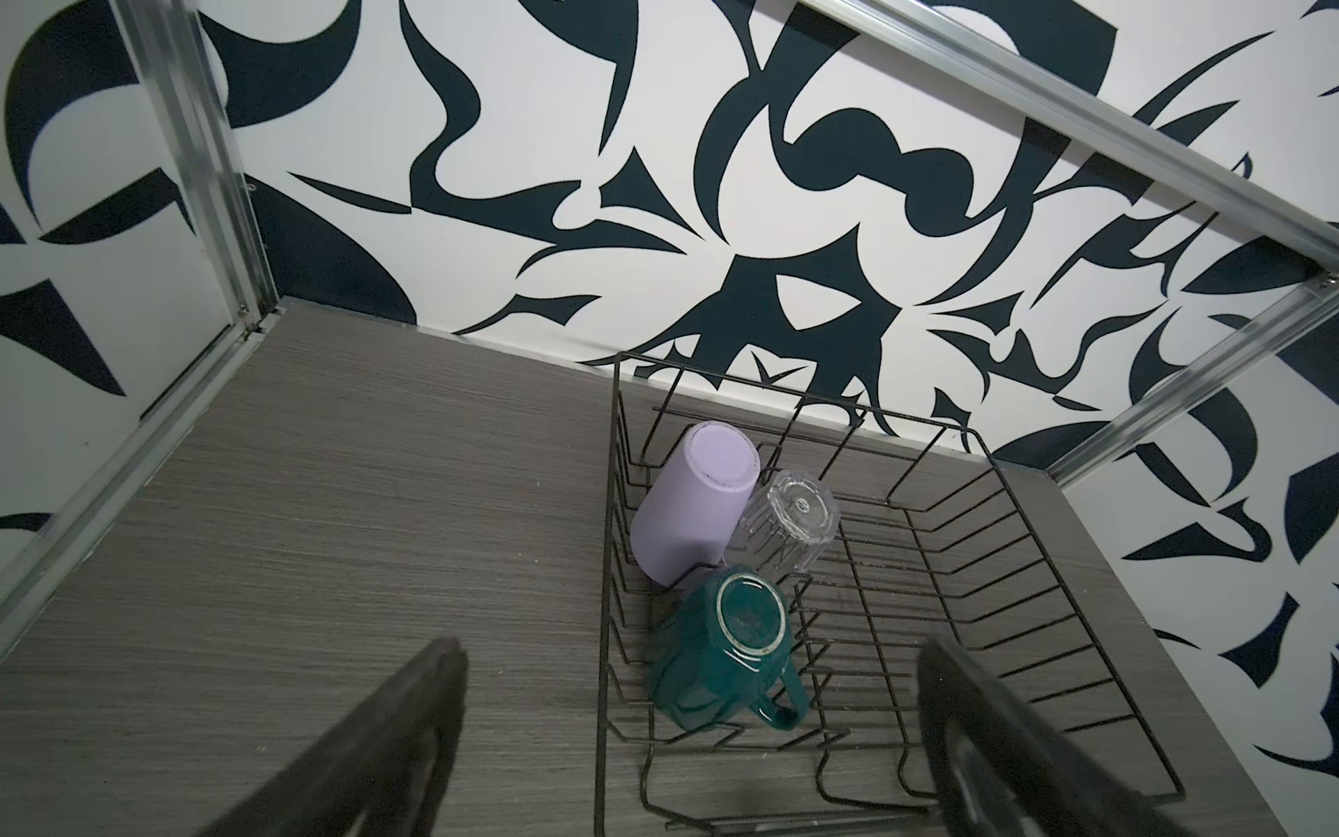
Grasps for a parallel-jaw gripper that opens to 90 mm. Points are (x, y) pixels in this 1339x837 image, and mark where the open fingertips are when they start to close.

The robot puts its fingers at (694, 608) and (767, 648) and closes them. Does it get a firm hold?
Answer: No

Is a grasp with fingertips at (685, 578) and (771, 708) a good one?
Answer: Yes

